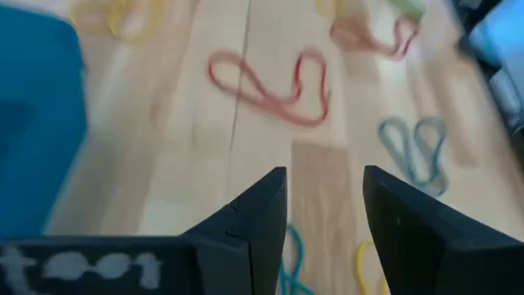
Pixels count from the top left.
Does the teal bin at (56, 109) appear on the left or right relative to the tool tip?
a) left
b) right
a) left
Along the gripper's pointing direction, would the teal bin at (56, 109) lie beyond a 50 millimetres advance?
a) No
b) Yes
a) No
